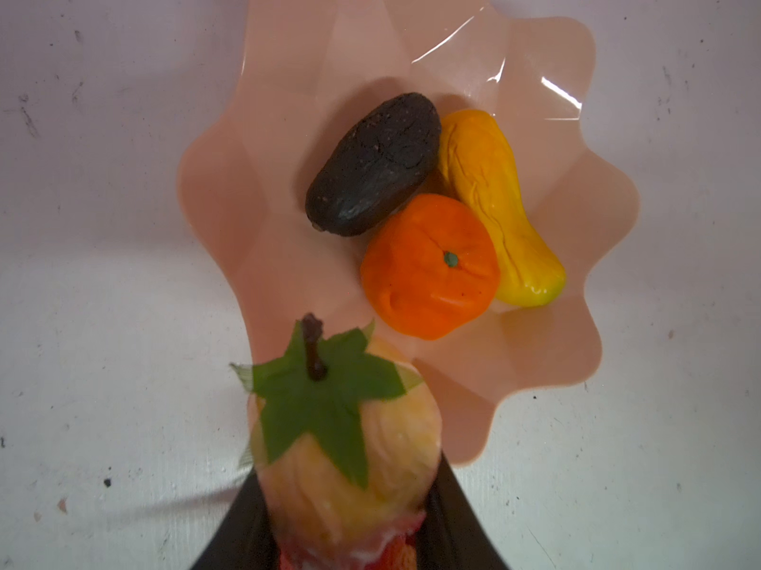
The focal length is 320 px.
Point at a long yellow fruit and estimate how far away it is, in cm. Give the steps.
Pixel: (478, 169)
Edges: (454, 113), (539, 305)
Span in the image = sqrt((539 - 454)**2 + (305 - 113)**2) = 210 px
Real span ~ 11.9 cm
Distance = focal length * real span / span in the image = 320 * 11.9 / 210 = 18.1 cm
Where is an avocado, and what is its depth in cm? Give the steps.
Pixel: (383, 159)
Edges: (320, 228), (433, 104)
Span in the image = sqrt((433 - 320)**2 + (228 - 104)**2) = 168 px
Real span ~ 9.2 cm
Distance = focal length * real span / span in the image = 320 * 9.2 / 168 = 17.5 cm
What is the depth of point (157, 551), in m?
0.190
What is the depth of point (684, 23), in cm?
30.6
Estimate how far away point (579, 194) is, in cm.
21.3
